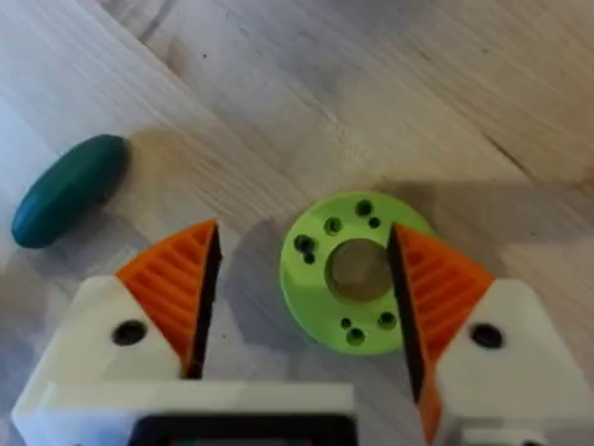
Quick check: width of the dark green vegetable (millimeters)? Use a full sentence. The estimated width of the dark green vegetable is 32 mm.
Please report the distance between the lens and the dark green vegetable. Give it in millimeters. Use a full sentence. Seen from the camera, the dark green vegetable lies at a depth of 264 mm.
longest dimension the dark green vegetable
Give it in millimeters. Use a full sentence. End to end, the dark green vegetable spans about 88 mm.
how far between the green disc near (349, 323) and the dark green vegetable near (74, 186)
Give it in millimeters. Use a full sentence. The distance from the green disc near (349, 323) to the dark green vegetable near (74, 186) is 176 mm.
